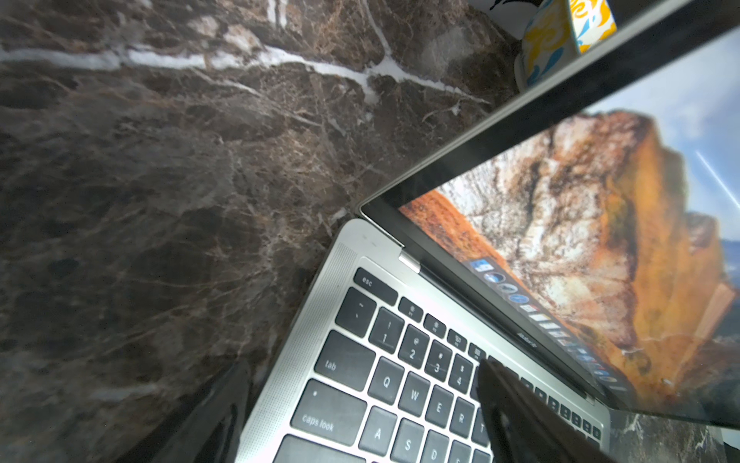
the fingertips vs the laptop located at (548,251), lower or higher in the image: lower
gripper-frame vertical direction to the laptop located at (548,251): up
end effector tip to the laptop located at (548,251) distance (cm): 8.8
